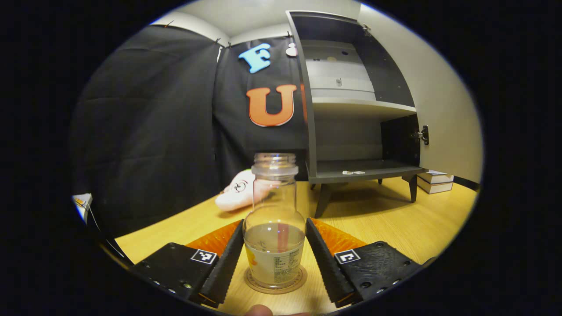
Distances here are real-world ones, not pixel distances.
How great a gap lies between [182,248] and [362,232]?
247mm

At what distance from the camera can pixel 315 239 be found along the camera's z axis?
3.90 inches

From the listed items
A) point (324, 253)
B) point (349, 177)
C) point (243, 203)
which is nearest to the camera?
point (324, 253)

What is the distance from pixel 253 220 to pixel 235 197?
190mm

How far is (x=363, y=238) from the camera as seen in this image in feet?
0.523

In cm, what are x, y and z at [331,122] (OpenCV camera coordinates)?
(14.2, -11.8, 36.0)

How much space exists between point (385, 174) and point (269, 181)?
0.695ft

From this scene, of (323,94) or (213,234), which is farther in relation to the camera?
(323,94)

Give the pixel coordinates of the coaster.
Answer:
(275, 289)

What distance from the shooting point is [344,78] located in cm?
34.8

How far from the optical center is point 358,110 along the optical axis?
0.238m

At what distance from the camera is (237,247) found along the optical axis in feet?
0.313

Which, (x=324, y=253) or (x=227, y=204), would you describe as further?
(x=227, y=204)

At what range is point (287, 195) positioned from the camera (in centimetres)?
10.6

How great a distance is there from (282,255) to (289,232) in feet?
0.085

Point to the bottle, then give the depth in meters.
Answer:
(274, 239), 0.094 meters

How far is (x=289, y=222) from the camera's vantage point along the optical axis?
0.337 ft

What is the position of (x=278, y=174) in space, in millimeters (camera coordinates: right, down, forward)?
(-1, 11, 101)

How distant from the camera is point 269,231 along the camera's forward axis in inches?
3.80
